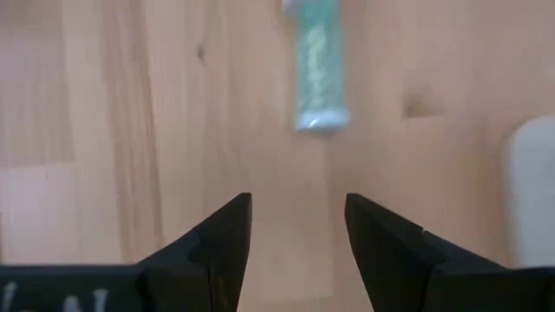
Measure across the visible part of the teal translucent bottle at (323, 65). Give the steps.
Actual size: about 2.5 cm
Edges: (297, 65), (343, 65)
Size in the image = 343 - 297 = 46 px
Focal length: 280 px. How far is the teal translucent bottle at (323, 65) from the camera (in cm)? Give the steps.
Depth = focal length * actual size / size in the image = 280 * 2.5 / 46 = 15.2 cm
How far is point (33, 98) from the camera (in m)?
0.155
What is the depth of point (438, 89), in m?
0.157
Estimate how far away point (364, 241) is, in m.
0.089
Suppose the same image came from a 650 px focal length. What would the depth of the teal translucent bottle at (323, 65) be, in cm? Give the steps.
Depth = focal length * actual size / size in the image = 650 * 2.5 / 46 = 35.3 cm
